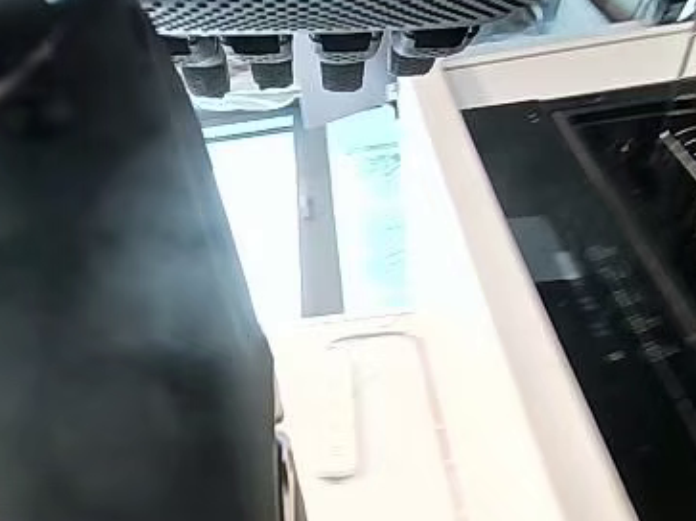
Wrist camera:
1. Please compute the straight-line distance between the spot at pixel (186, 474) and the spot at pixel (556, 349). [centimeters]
39.7 cm.
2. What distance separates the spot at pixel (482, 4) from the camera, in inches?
3.1 in.
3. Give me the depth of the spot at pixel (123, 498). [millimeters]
65 mm.
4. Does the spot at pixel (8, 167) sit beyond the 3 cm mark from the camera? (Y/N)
Y.
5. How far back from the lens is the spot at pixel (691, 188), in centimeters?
57.3 cm.
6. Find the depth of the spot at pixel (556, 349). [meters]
0.428 m.
